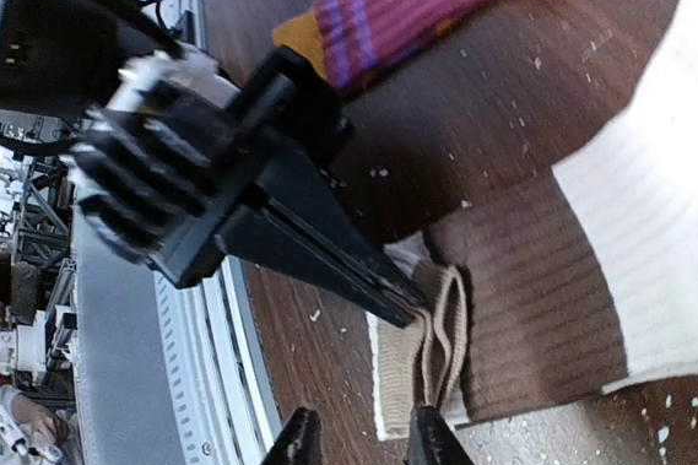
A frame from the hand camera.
> Where is the cuff at column 432, row 346 left-right relative to the gripper fingers, and how far, in mm?
Right: 27 mm.
> Find the depth of the cuff at column 432, row 346. Measure in mm.
152 mm.
